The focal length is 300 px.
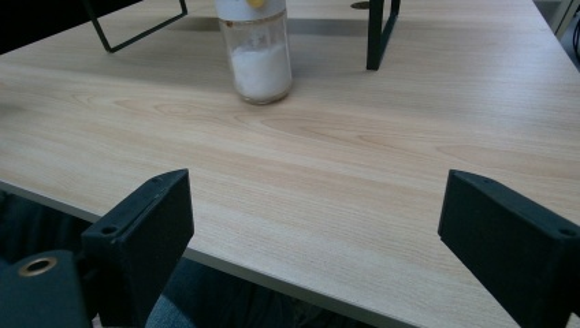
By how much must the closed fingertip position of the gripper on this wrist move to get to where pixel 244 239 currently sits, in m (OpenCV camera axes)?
(-0.044, 0.052, 0.116)

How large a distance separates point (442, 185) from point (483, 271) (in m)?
0.19

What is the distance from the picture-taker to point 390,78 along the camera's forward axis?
1.319 ft

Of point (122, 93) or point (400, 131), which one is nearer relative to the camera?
point (400, 131)

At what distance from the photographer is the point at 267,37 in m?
0.32

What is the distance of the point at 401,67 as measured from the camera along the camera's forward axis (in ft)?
1.39

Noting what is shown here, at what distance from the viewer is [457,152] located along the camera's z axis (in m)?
0.28

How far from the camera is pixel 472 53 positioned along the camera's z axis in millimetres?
436

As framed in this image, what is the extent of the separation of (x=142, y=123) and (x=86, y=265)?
34.9 centimetres

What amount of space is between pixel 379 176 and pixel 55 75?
0.59 meters

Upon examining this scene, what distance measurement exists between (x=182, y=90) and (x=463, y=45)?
43.5 cm

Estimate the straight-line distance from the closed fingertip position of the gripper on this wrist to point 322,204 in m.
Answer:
0.14

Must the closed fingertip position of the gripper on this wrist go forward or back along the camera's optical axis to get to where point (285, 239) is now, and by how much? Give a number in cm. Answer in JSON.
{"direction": "forward", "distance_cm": 11.2}

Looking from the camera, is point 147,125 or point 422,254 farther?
point 147,125

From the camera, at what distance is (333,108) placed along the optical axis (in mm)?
357

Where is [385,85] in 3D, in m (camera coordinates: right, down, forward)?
(0.125, -0.103, 0.389)

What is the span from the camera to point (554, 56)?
405 millimetres

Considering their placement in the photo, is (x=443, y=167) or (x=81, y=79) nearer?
(x=443, y=167)

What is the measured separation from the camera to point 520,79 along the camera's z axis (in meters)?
0.37

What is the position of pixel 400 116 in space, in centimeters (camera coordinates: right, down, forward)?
(12.4, -5.3, 33.3)

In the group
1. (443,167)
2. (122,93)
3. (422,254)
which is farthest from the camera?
(122,93)

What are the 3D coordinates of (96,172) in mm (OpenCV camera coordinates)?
(-201, 10, 307)

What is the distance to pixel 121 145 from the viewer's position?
1.117 feet

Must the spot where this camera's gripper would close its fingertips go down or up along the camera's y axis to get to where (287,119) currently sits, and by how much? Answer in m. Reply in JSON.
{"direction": "up", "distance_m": 0.058}

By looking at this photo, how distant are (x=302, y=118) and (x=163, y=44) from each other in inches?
16.31

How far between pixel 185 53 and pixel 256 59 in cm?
28.0

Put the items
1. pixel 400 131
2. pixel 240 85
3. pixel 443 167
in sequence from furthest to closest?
pixel 240 85
pixel 400 131
pixel 443 167
